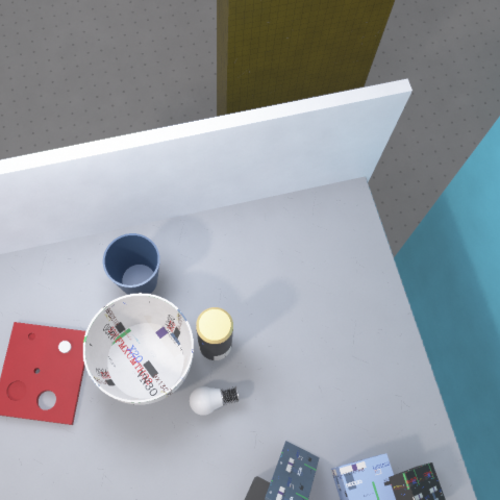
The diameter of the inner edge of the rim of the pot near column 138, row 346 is 0.153 m.
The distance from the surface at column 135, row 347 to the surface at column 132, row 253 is 0.150 m.
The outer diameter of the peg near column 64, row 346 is 0.018 m.
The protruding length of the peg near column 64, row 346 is 0.006 m.
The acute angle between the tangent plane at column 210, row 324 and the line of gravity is 90 deg.
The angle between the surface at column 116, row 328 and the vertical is 16 deg.
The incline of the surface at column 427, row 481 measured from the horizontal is 52 deg.
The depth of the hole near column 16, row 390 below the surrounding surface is 0.005 m.
